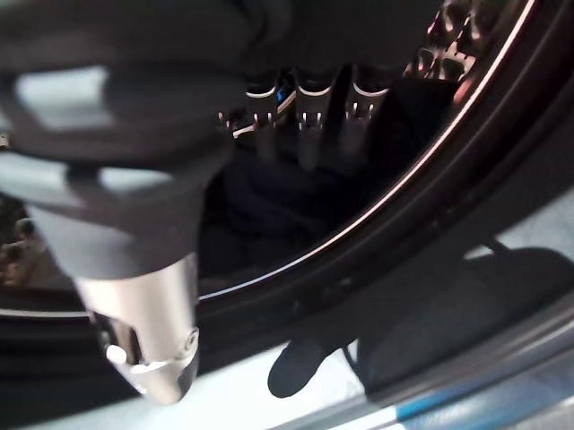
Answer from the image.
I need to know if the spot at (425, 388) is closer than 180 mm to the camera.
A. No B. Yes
B. Yes
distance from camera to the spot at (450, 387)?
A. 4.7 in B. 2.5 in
A. 4.7 in
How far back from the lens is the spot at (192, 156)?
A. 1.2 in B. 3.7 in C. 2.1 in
C. 2.1 in
